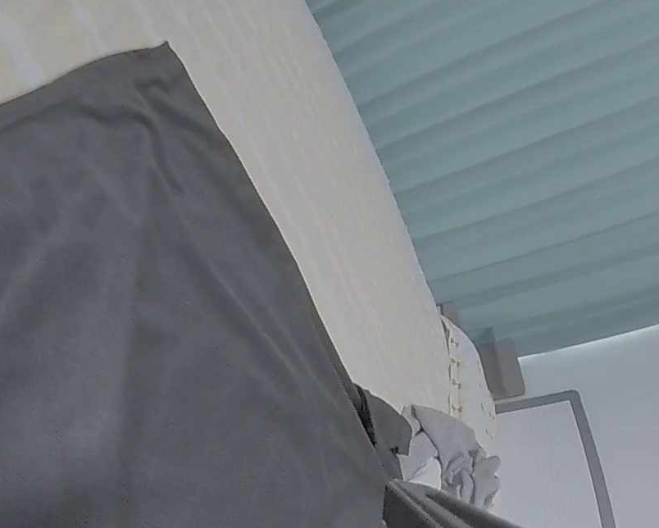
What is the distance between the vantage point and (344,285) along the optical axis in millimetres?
574

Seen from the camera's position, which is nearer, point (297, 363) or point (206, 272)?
point (206, 272)

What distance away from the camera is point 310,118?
68.3 cm

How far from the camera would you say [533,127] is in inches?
60.40

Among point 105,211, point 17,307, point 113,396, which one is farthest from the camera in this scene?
point 105,211

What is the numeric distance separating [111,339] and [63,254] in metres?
0.047

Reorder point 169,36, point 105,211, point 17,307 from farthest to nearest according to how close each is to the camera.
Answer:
point 169,36, point 105,211, point 17,307

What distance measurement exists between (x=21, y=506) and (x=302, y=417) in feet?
0.826

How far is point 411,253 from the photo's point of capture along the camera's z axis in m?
1.363

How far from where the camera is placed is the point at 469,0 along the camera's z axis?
54.32 inches

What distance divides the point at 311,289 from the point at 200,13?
1.056 feet

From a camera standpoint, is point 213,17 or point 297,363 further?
point 213,17

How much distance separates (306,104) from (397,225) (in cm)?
62.4

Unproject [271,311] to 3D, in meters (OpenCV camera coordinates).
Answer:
(-0.045, 0.038, 0.340)

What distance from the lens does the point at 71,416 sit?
14.8 centimetres

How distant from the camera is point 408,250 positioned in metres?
1.317

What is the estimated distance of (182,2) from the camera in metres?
0.378

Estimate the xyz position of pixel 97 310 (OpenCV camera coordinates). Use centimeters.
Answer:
(-10.7, 2.2, 17.7)

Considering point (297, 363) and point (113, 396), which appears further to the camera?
point (297, 363)

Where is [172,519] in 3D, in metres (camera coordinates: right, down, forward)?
(-0.073, 0.133, 0.186)

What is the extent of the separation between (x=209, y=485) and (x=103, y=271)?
138 mm

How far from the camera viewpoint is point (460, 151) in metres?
1.615

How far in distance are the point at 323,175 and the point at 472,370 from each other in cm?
101.9
